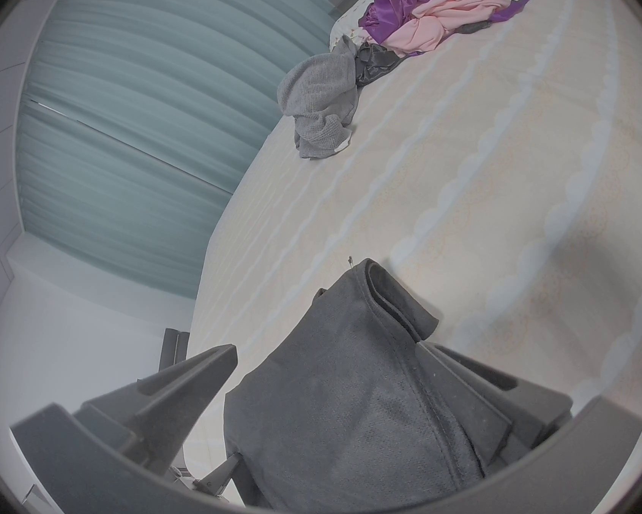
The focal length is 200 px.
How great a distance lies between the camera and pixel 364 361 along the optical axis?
0.133 meters

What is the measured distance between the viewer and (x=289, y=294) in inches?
10.14

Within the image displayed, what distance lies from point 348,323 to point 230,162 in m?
1.599

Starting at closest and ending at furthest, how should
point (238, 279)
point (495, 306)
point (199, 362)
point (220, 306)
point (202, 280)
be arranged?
point (199, 362), point (495, 306), point (238, 279), point (220, 306), point (202, 280)

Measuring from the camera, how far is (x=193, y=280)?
209.6 cm

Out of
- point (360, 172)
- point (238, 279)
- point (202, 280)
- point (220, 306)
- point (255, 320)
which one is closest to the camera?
point (360, 172)

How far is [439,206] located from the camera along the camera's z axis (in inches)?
5.36

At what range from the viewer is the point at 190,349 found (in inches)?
29.88

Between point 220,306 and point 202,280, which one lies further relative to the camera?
point 202,280

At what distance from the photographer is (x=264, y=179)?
2.020 ft

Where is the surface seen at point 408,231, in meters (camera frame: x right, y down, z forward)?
(0.072, -0.020, 0.153)

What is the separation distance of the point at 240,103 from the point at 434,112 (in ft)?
4.738

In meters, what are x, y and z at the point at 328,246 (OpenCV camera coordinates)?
(0.009, -0.012, 0.229)

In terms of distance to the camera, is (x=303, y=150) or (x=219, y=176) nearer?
(x=303, y=150)

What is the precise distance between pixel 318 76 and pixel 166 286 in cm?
269.3

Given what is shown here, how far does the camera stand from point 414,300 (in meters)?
0.125

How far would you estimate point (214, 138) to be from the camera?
1.186m

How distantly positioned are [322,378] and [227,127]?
158.5 cm

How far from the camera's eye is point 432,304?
0.398 feet

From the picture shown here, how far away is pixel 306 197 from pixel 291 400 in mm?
282

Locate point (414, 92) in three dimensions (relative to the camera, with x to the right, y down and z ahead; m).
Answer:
(0.122, -0.213, 0.192)

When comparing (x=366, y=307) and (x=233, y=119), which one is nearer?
(x=366, y=307)

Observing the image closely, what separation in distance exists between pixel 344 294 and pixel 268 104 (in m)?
1.504
